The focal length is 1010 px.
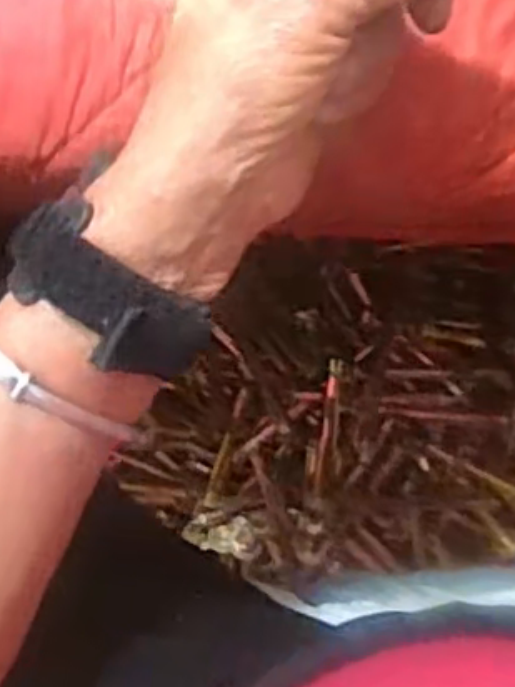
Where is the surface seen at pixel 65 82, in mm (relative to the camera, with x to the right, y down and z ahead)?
(-70, -96, 363)

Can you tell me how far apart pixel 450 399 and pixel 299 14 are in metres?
0.407

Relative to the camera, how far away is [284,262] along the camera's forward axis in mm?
641

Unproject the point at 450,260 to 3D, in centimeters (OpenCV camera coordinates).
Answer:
(12.6, -5.5, 67.5)

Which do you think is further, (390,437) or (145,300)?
(390,437)

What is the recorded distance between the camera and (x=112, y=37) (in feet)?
1.188

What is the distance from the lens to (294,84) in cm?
27.5

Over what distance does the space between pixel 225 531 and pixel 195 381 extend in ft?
0.343

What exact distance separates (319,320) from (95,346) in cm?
36.4

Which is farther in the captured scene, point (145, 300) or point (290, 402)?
point (290, 402)

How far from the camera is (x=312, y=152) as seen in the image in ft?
1.007

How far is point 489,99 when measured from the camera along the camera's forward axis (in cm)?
37.2

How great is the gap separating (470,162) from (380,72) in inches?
3.06

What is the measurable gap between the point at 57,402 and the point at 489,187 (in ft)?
0.609

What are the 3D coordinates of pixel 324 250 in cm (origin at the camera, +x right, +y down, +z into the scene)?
(4.1, -5.9, 63.7)

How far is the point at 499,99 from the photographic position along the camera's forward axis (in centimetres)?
37.3

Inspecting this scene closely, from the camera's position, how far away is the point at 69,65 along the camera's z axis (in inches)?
14.25

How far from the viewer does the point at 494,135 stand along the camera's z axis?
0.376 meters

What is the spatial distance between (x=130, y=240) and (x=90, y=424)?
6.0cm

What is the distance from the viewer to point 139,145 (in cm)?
28.7
